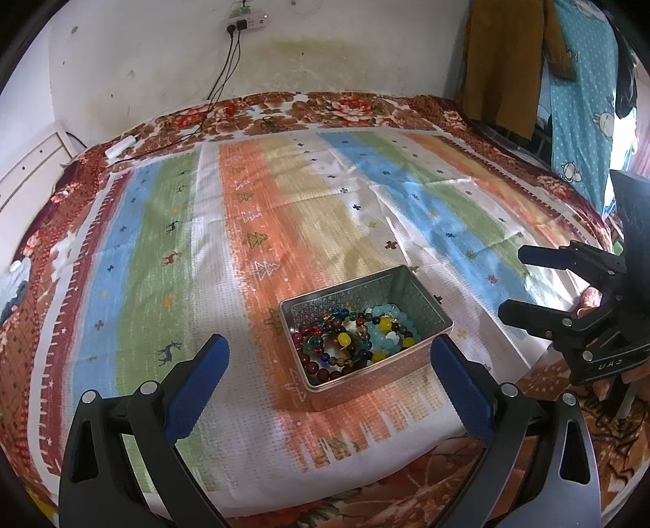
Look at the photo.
### Do you think the surface at (335, 75) or the surface at (397, 256) is closer to the camera?
The surface at (397, 256) is the nearer one.

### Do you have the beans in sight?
no

### Locate a striped cloth with one point.
(284, 195)

### Compute the depth difference, the surface at (329, 112) minus the surface at (374, 397). Use cm.
My estimate is 64.8 centimeters.

